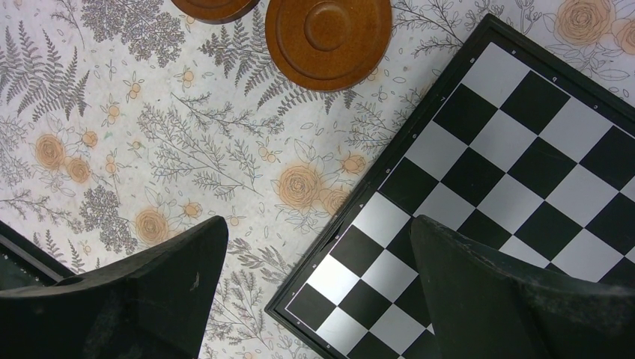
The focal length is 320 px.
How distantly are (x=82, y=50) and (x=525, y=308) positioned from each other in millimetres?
428

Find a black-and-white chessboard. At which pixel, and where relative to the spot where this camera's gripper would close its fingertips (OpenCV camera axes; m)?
(509, 188), offset (0.149, -0.014, 0.104)

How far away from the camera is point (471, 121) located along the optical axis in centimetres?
25.2

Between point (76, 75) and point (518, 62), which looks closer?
point (518, 62)

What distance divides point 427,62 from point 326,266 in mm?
198

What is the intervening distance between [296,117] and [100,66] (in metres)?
0.217

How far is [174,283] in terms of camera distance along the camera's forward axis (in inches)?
3.82

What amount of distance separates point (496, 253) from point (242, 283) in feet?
0.937

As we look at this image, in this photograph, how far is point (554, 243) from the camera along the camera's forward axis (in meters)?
0.252

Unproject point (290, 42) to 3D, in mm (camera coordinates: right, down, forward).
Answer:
(-27, -123, 282)

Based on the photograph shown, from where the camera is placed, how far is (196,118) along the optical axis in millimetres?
319

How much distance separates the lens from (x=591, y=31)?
246 millimetres

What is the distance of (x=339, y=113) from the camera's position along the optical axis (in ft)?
0.957

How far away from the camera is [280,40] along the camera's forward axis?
0.928ft

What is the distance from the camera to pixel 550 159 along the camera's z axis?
0.245 meters

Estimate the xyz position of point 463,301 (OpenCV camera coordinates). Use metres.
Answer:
(0.042, 0.035, 0.095)

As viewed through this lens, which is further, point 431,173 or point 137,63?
point 137,63

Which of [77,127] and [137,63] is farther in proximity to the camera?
[77,127]
